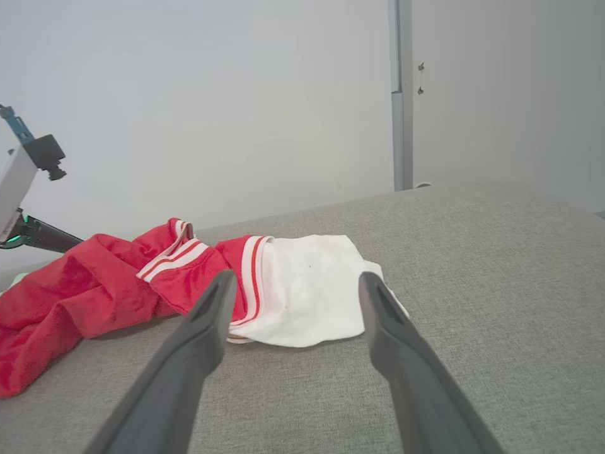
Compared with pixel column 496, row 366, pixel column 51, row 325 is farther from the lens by 3.9cm.
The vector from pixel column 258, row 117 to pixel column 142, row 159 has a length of 20.9cm.
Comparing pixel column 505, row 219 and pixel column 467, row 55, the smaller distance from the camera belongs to pixel column 505, row 219.
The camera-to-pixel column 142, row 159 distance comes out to 51.4cm.
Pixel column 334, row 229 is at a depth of 35.0cm.
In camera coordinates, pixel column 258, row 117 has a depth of 50.7cm.
